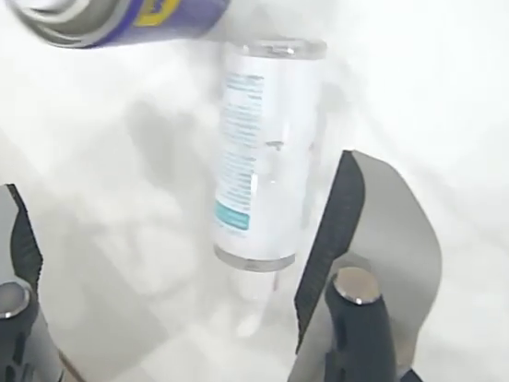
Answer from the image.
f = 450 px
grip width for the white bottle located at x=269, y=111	3.5 centimeters.
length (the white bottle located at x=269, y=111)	9.3 centimeters.
